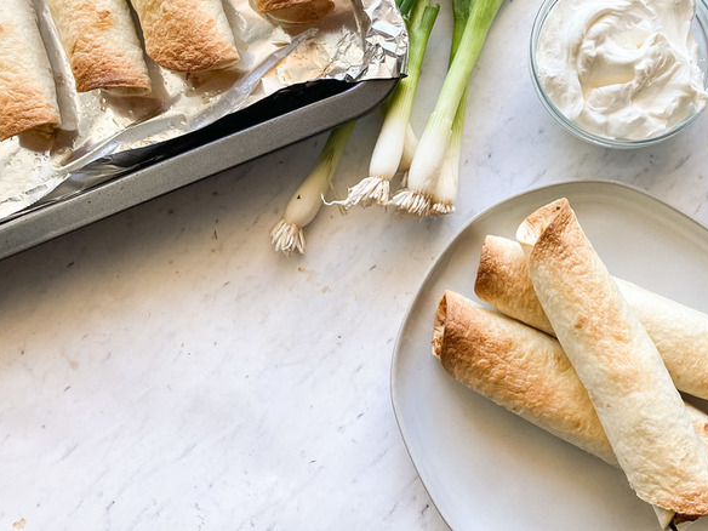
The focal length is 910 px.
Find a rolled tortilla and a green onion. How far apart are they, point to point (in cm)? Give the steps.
Rolled tortilla: at (549, 383), depth ≈ 44.5 cm
Green onion: at (310, 194), depth ≈ 48.0 cm
Gap in the image plane ≈ 15.6 cm
Depth gap = 48.0 - 44.5 = 3.5 cm
Straight-line distance = √(gap in the image plane² + depth gap²) = √(15.6² + 3.5²) = 16.0 cm
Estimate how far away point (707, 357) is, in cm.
44.5
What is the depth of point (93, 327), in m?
0.489
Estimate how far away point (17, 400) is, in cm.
48.5
